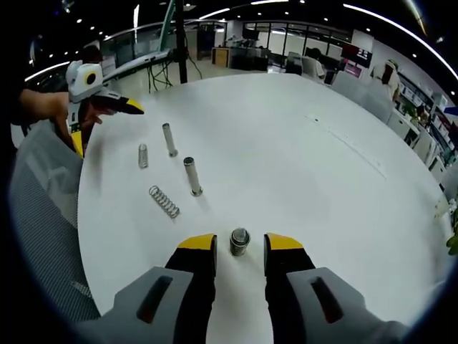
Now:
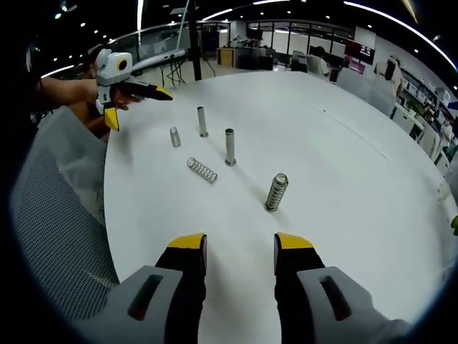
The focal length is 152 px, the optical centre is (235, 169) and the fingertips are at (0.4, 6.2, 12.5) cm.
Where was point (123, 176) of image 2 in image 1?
[93, 198]
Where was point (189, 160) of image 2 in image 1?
[152, 188]
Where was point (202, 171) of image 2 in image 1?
[164, 203]
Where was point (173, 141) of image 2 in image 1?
[140, 161]
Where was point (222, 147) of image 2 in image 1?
[185, 176]
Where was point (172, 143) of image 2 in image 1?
[138, 164]
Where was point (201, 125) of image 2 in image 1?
[168, 144]
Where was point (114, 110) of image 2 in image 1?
[79, 133]
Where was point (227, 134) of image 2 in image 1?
[187, 165]
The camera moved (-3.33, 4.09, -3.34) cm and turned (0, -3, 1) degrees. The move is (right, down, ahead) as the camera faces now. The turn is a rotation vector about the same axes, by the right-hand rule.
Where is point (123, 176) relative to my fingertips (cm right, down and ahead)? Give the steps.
Match in image 1: (93, 198)
Lens distortion: too large to triangulate
Depth ≈ 21.0 cm
Right of the camera ≈ -19.3 cm
Down from the camera ≈ 1.2 cm
Offset = (right, down, depth) − fingertips = (-19.3, 1.2, 21.0) − (0.4, 6.2, 12.5) = (-19.7, -5.0, 8.5) cm
Would closing now pinch that exact spot? no
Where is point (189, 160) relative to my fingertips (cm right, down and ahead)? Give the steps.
Match in image 1: (152, 188)
Lens distortion: too large to triangulate
Depth ≈ 22.5 cm
Right of the camera ≈ -7.1 cm
Down from the camera ≈ -1.5 cm
Offset = (right, down, depth) − fingertips = (-7.1, -1.5, 22.5) − (0.4, 6.2, 12.5) = (-7.5, -7.7, 10.0) cm
Would closing now pinch that exact spot? no
